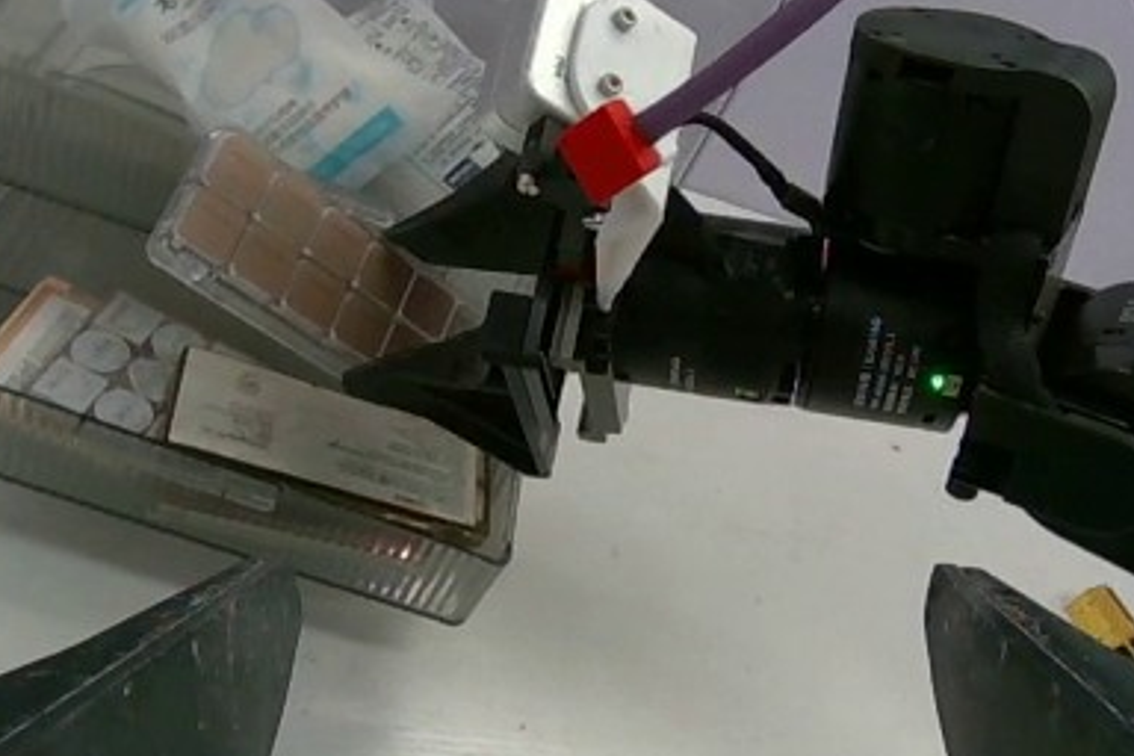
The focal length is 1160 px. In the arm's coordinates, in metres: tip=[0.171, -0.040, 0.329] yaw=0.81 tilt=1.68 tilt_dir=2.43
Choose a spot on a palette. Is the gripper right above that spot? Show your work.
Palette: pixel (302, 255)
Going straight down, the gripper lands: below the image
Gap right in the image ~ -0.053 m
Gap up in the image ~ 0.234 m
Image right, in the arm's axes = (cos(yaw), sin(yaw)) = (cos(0.81), sin(0.81)) = (0.689, 0.724)
Image up, in the arm's axes = (-sin(yaw), cos(yaw)) = (-0.724, 0.689)
Move = gap right * image right + gap up * image up = -0.053 * (0.689, 0.724) + 0.234 * (-0.724, 0.689) = (-0.206, 0.123) m
Target = tip + move = (0.171, -0.040) + (-0.206, 0.123) = (-0.035, 0.083) m
Distance to move = sqrt((-0.206)**2 + 0.123**2) = 0.240 m
Lined up (within 0.02 m)? 0.240 >= 0.02, so no
